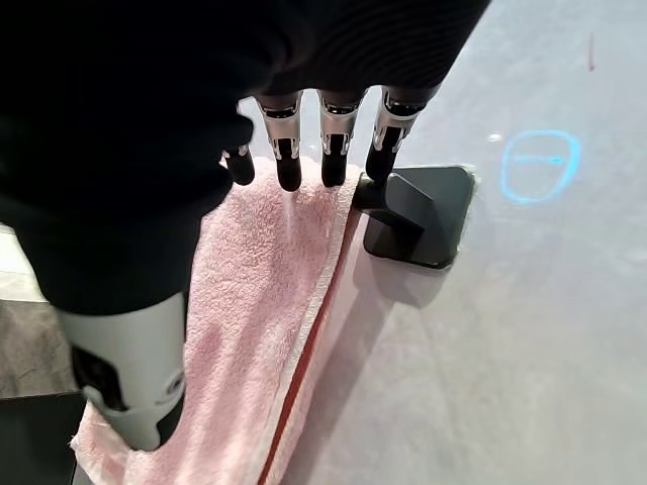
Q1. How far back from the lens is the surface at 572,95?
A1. Close to 21.3 cm.

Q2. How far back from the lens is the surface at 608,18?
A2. Close to 20.9 cm.

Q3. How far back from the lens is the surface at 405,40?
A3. Close to 7.5 cm.

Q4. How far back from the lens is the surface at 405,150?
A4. Close to 28.9 cm.

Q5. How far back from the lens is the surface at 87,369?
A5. Close to 6.9 cm.

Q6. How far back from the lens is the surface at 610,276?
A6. Close to 17.7 cm.

